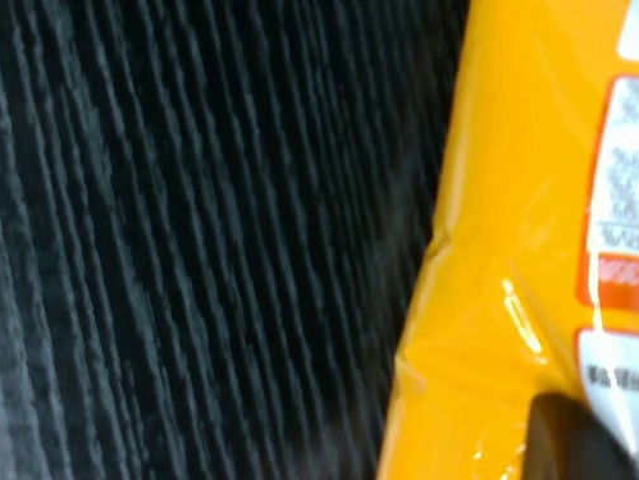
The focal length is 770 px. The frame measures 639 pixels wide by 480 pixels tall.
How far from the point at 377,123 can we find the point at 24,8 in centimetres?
6.8

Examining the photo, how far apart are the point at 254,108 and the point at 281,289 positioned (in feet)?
0.117

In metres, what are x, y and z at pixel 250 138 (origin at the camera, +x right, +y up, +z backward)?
(-0.013, 0.019, -0.149)

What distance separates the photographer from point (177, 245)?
15.0 cm

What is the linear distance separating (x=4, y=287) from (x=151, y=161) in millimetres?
36

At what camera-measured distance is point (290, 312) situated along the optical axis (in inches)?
6.05

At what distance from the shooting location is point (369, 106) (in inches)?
5.93

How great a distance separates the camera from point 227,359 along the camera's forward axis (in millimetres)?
153

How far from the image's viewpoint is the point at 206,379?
15.3 centimetres

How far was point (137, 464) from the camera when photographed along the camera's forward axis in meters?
0.154

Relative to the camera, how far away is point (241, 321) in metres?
0.153

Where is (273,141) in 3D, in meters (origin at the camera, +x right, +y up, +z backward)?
(-0.009, 0.019, -0.150)

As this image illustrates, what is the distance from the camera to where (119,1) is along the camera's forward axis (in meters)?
0.144

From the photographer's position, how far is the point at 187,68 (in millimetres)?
147

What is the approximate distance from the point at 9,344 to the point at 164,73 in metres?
0.059

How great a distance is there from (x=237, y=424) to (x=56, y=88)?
0.239 feet

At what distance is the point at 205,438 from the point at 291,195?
5.1 cm

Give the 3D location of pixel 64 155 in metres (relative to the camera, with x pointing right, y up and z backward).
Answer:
(-0.047, 0.016, -0.146)
